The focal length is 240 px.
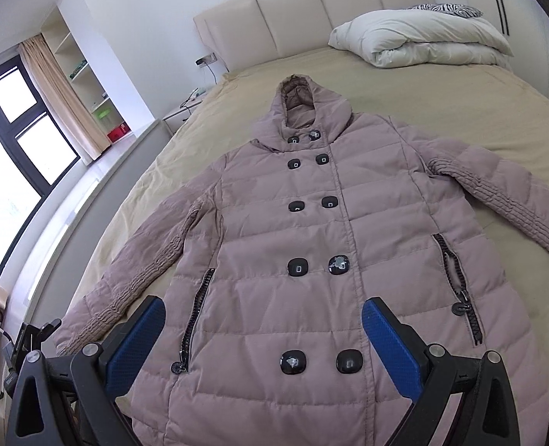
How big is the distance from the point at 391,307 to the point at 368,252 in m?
0.08

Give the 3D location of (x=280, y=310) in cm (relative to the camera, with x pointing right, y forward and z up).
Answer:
(0.8, 26.5, -10.0)

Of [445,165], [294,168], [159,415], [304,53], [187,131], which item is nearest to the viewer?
[159,415]

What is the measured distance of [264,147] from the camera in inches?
21.39

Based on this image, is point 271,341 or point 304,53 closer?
point 271,341

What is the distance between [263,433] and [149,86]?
2.48 m

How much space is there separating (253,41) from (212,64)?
19.68 inches

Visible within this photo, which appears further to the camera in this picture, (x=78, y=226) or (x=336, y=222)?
(x=78, y=226)

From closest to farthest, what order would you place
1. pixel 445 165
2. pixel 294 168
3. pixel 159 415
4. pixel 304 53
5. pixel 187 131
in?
pixel 159 415 < pixel 445 165 < pixel 294 168 < pixel 187 131 < pixel 304 53

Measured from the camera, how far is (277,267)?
1.012 ft

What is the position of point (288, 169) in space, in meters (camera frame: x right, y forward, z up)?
(0.028, 0.462, 0.105)

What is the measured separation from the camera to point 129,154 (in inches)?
59.74

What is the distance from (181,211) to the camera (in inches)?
18.51

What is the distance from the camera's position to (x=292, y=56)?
1.47 metres

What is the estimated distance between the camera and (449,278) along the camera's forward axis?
220mm

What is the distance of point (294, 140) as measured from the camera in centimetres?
51.8

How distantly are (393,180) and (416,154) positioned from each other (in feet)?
0.27

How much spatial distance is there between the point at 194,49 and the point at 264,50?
697 millimetres

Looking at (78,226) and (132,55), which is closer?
(78,226)

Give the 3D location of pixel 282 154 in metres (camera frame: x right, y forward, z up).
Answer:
(0.018, 0.498, 0.145)

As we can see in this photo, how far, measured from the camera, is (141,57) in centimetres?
158.2

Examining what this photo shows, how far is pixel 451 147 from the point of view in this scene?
0.33 meters

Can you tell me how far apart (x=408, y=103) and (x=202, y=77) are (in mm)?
1999
